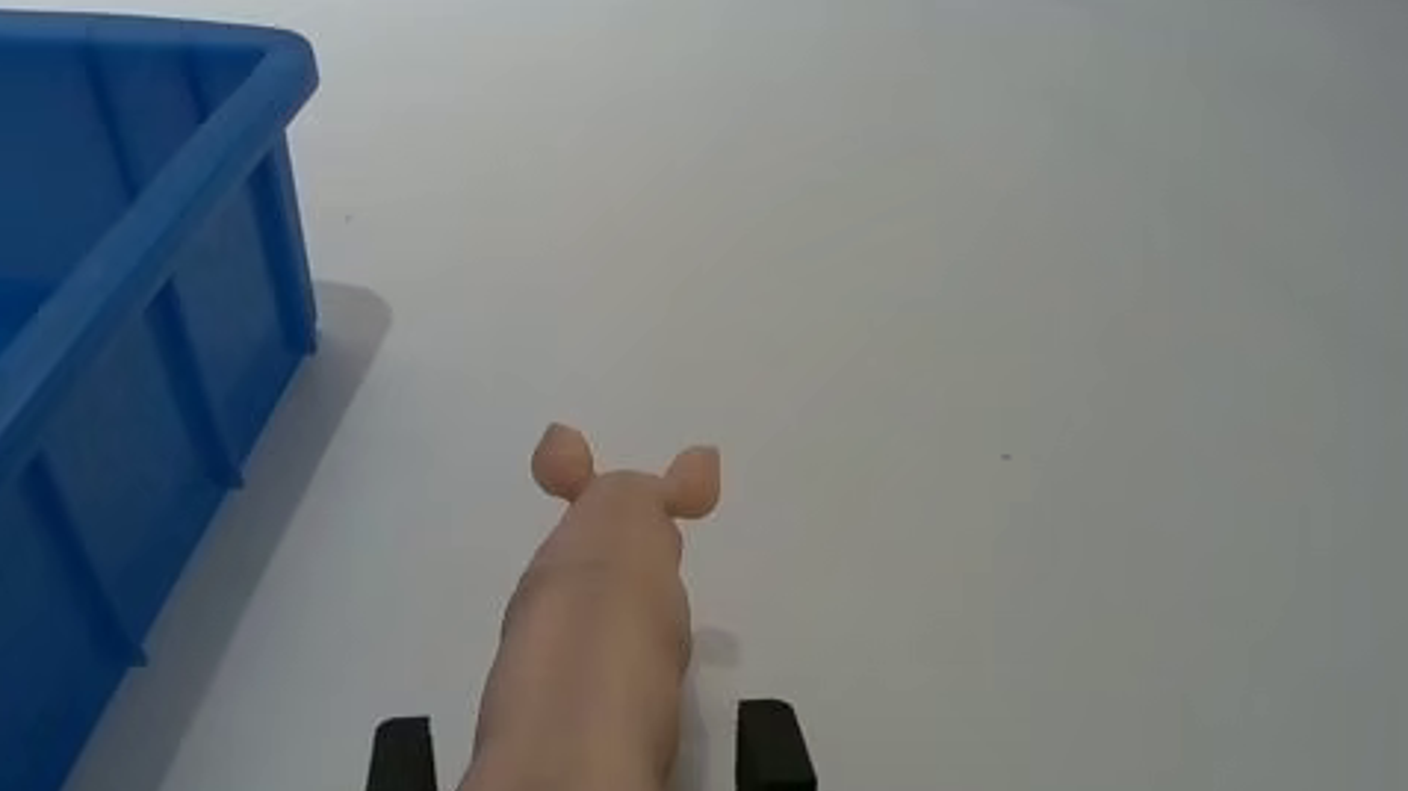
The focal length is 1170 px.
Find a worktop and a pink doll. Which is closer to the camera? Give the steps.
Worktop: pixel (1090, 278), depth ≈ 30.4 cm
Pink doll: pixel (574, 724), depth ≈ 15.8 cm
Compare the depths: 15.8 < 30.4
Closer: pink doll
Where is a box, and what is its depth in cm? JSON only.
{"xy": [60, 547], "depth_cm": 18.5}
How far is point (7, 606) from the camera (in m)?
0.173
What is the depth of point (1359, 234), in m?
0.315
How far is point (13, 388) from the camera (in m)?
0.168
